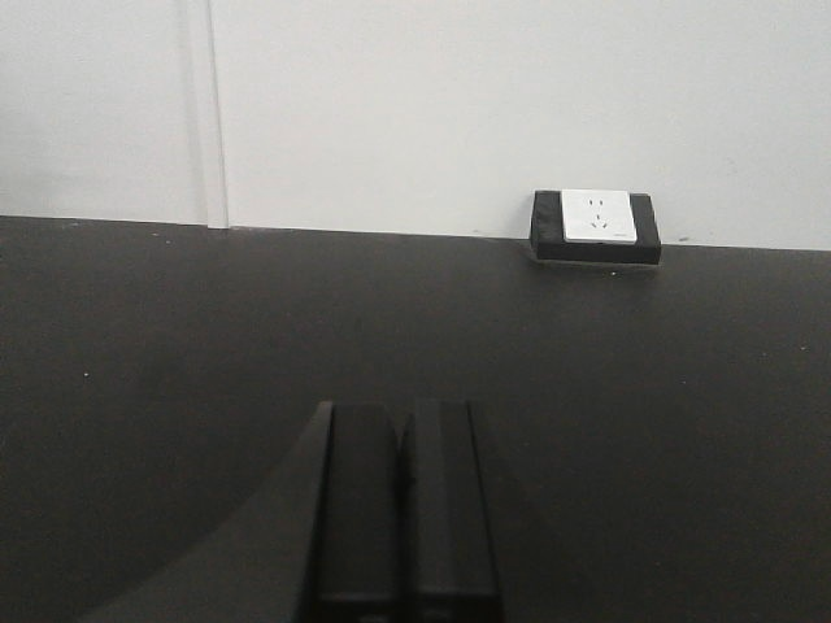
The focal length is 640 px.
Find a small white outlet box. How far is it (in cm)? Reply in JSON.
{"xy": [595, 214], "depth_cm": 79.3}
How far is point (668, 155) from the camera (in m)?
0.81
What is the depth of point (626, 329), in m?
0.60
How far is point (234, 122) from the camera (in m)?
0.81
